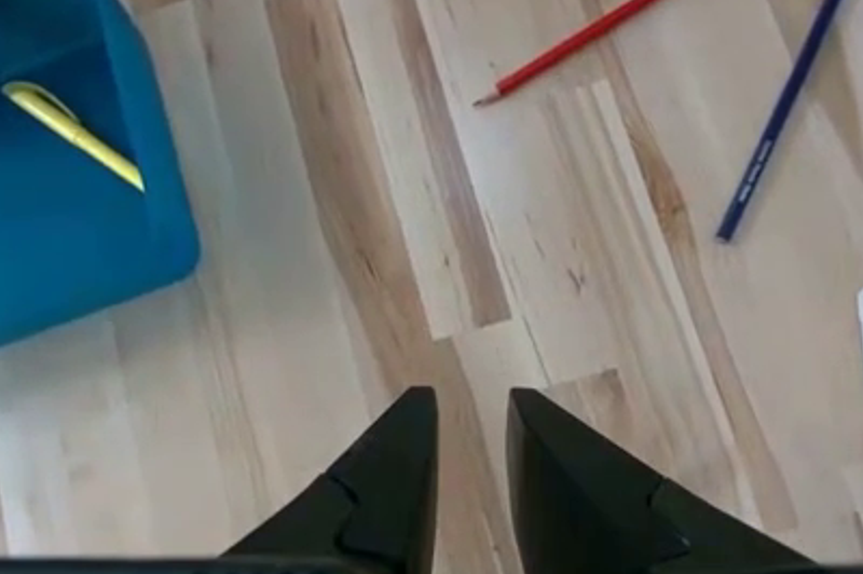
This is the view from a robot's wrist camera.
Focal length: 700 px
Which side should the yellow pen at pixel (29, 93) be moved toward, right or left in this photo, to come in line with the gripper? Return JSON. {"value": "right"}
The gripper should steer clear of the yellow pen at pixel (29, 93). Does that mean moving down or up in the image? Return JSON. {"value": "down"}
